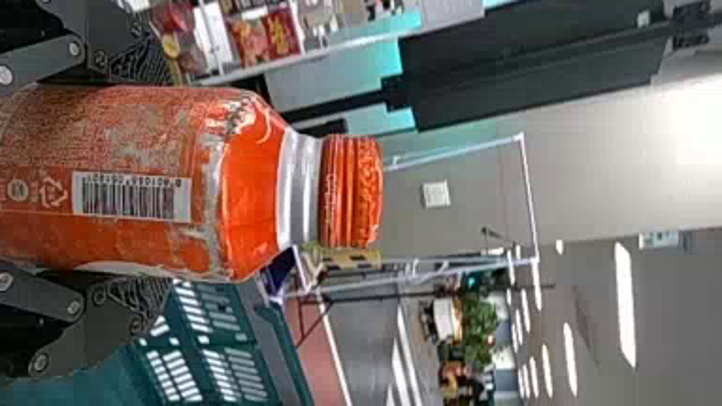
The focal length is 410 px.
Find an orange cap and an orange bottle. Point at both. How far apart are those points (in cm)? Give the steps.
Orange cap: pixel (351, 176), depth ≈ 12.4 cm
Orange bottle: pixel (157, 182), depth ≈ 11.2 cm
Difference in the image plane ≈ 5.4 cm
Depth difference = 12.4 - 11.2 = 1.2 cm
Distance = √(difference in the image plane² + depth difference²) = √(5.4² + 1.2²) = 5.5 cm
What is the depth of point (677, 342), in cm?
284.3
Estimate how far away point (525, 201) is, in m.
2.04
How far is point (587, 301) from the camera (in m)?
3.61
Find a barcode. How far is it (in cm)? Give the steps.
Position in the image: (112, 195)
Edges: (129, 218), (132, 176)
Size in pixels = √((132 - 129)² + (218 - 176)²) = 42 px
Physical size ≈ 1.2 cm
Distance = focal length · physical size / size in pixels = 410 · 1.2 / 42 = 11.7 cm
